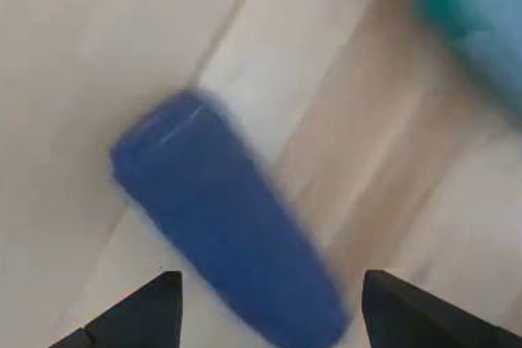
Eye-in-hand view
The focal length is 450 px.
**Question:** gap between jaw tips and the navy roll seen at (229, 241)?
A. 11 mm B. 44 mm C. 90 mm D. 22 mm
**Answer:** B

